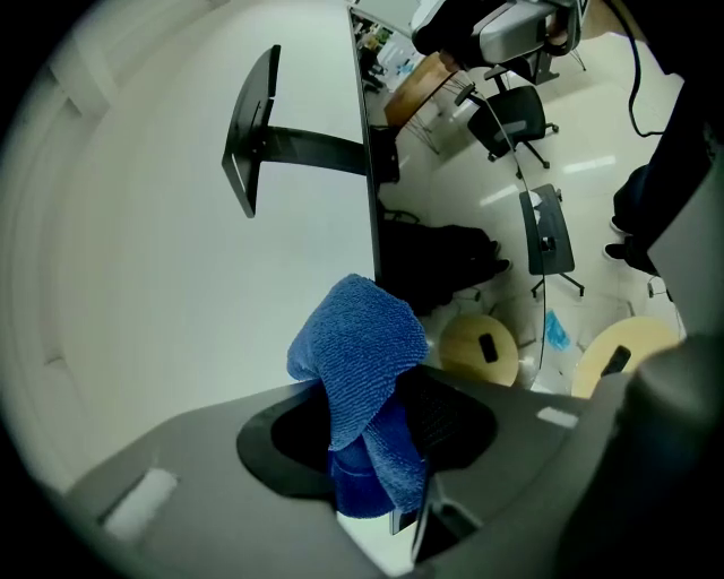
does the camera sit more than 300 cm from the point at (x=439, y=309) no
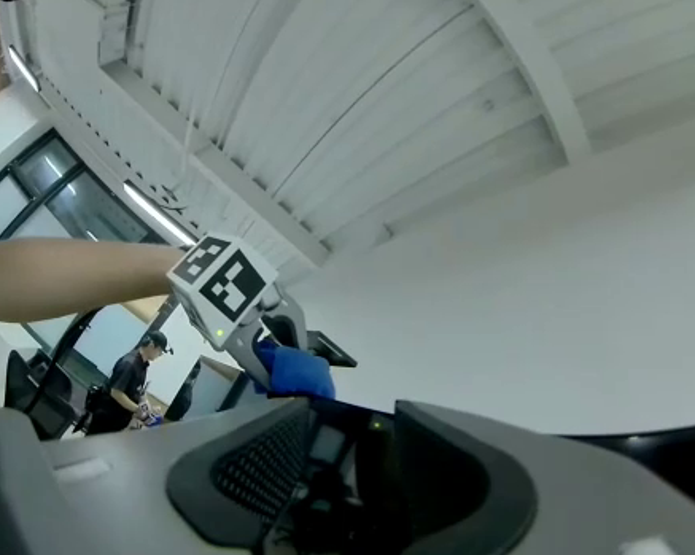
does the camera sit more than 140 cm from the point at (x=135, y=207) yes
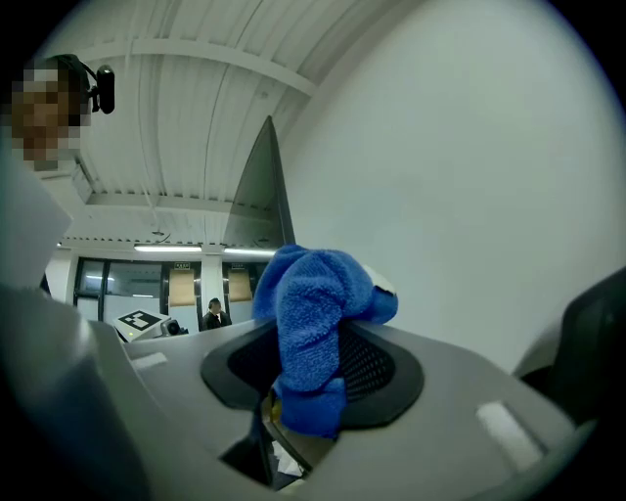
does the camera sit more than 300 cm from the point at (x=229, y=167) no
